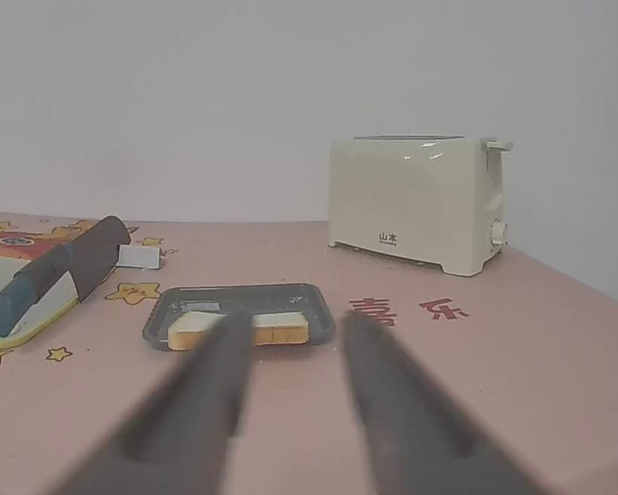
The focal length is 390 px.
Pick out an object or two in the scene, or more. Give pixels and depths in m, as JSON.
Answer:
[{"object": "bread", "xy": [282, 331], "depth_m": 0.289}, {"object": "toaster", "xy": [417, 202], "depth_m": 0.475}]

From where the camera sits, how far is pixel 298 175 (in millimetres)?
715

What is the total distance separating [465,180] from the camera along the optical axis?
436 millimetres

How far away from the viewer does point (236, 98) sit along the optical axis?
66.8 centimetres

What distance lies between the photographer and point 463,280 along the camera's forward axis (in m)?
0.456

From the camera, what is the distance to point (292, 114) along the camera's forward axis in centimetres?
68.2

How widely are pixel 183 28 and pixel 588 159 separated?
2.901ft

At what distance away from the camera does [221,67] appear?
64.9 cm

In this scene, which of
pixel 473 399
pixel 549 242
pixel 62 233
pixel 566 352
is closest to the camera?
pixel 473 399

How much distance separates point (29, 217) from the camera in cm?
68.5

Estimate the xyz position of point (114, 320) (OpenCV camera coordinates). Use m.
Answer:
(-0.177, 0.075, 0.356)

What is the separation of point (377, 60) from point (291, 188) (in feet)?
0.945

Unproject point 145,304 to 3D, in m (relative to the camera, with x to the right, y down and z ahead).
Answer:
(-0.162, 0.063, 0.394)

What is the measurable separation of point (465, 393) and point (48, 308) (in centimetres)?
36.2

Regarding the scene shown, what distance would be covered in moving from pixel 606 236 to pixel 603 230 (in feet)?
0.058

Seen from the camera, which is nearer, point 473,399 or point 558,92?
point 473,399

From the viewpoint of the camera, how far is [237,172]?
27.82 inches

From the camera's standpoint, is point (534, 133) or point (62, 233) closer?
point (62, 233)
